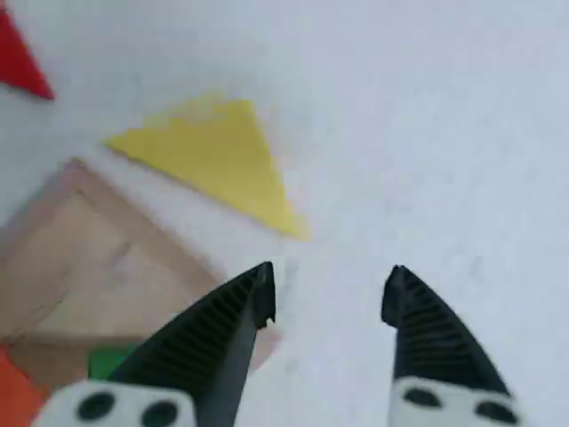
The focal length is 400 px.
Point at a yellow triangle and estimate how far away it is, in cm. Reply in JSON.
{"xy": [208, 144], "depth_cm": 17.7}
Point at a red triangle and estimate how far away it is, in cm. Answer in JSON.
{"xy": [20, 71], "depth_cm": 16.9}
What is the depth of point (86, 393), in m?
0.074
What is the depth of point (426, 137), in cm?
20.1
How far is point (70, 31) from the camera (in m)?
0.176
